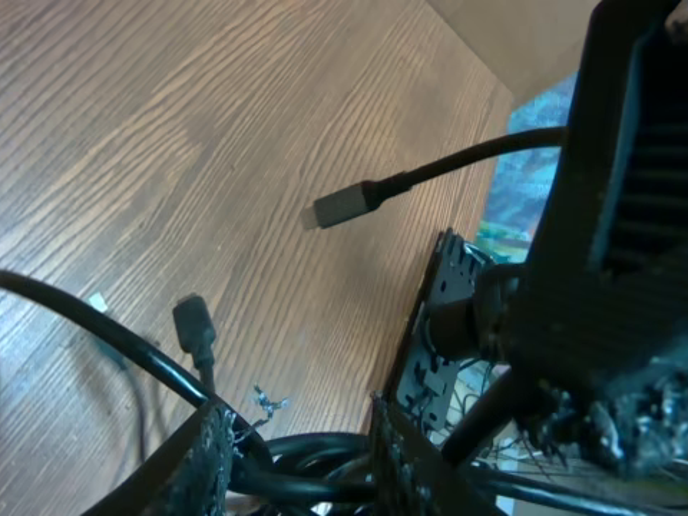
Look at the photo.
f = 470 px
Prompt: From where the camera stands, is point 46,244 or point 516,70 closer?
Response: Going with point 46,244.

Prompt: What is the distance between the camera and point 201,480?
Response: Looks like 0.071 metres.

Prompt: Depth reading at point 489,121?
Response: Roughly 0.799 metres.

